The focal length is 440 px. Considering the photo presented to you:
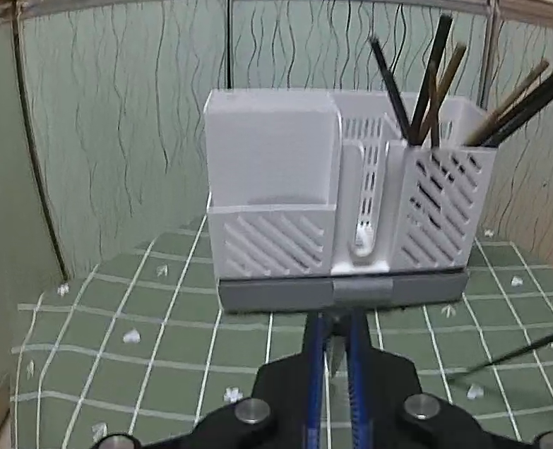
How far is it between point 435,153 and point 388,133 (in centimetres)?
8.1

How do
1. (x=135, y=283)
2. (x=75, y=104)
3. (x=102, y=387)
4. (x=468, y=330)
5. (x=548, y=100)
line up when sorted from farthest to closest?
(x=75, y=104) → (x=135, y=283) → (x=468, y=330) → (x=102, y=387) → (x=548, y=100)

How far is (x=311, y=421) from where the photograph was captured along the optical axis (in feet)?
0.252

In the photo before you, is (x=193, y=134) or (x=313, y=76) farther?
(x=193, y=134)

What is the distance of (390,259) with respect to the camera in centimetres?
38.0

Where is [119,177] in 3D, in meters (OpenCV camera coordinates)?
(-0.324, -0.095, 0.852)

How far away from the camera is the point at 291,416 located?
78mm

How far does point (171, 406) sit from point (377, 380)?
0.265 metres

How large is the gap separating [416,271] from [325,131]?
16.0 centimetres

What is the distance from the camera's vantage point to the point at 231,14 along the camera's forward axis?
673 millimetres

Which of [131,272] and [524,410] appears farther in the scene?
[131,272]

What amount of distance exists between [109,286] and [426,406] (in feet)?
1.323

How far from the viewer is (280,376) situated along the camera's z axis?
0.092 meters

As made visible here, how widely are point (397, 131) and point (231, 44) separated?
1.394 ft

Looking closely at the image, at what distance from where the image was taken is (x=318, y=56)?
0.698m

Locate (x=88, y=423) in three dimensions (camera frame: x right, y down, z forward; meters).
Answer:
(-0.148, 0.150, 0.286)

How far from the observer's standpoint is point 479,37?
2.097 ft

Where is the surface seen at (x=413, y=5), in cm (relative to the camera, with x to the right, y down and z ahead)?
(21.9, -36.7, 63.1)

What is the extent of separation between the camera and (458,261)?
1.262 feet

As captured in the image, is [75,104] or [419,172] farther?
[75,104]

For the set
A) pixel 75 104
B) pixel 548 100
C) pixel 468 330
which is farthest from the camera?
pixel 75 104

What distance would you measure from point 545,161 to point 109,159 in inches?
34.25

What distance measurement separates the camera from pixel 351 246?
1.226ft
